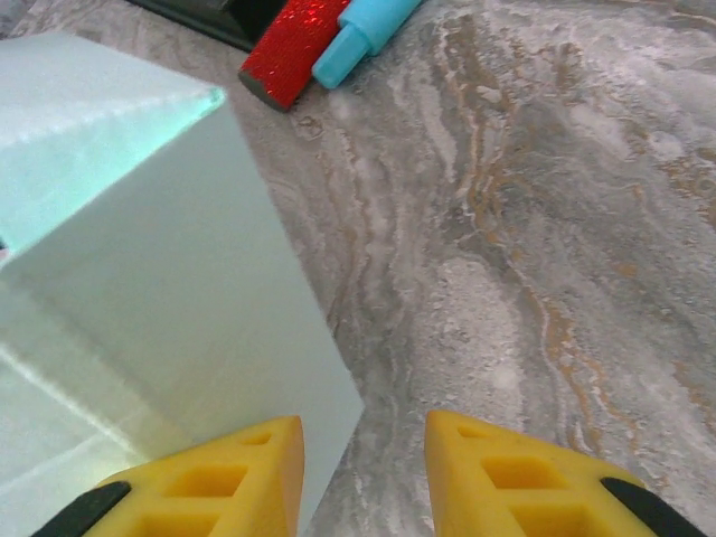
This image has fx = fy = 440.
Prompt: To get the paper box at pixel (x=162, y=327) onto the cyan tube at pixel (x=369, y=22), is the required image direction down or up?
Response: Up.

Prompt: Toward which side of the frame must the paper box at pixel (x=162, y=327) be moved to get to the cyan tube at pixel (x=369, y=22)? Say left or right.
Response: Right.

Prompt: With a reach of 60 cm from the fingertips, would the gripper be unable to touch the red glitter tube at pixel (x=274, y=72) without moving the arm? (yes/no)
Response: No.

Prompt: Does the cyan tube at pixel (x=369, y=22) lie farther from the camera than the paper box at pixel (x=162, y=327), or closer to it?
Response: Farther.

